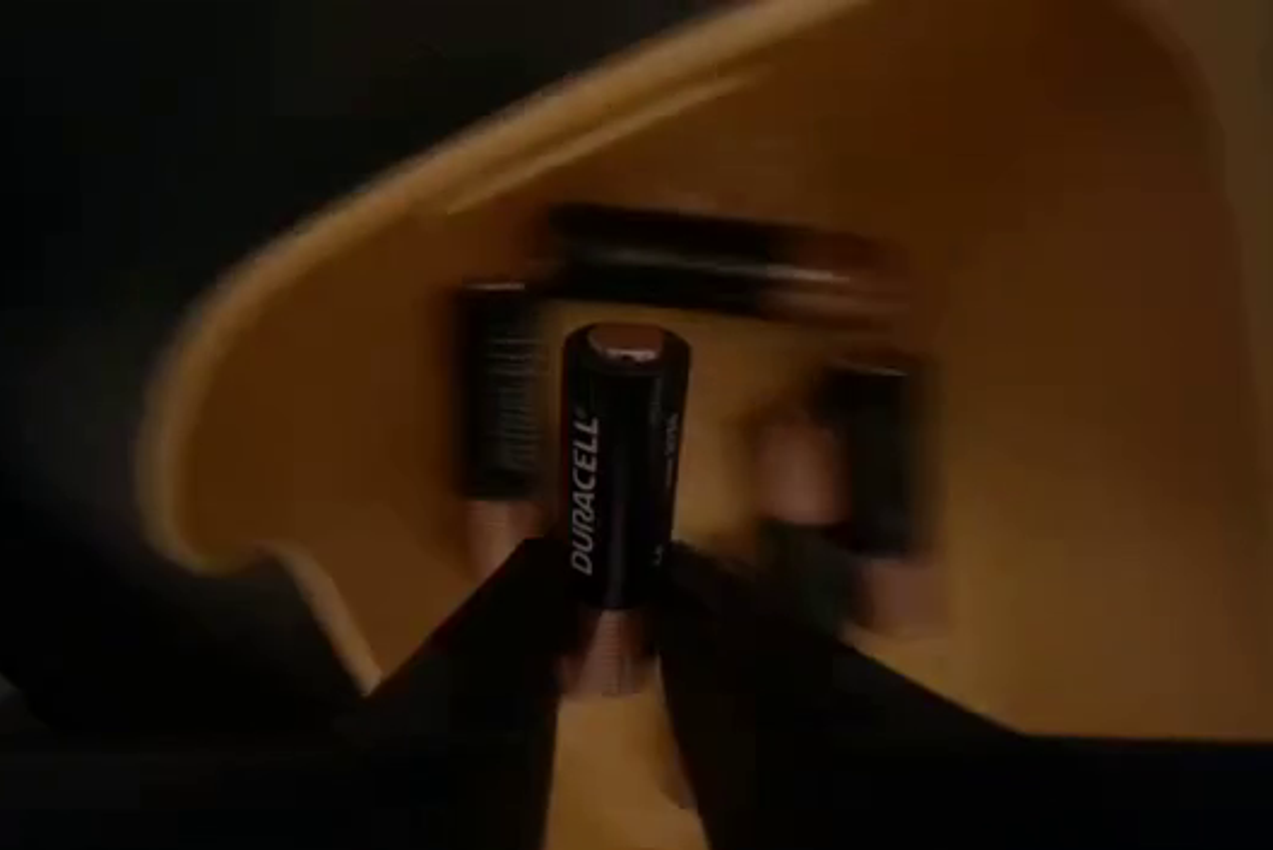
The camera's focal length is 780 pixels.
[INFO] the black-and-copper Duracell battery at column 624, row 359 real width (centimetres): 1.3
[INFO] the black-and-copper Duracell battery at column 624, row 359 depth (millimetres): 86
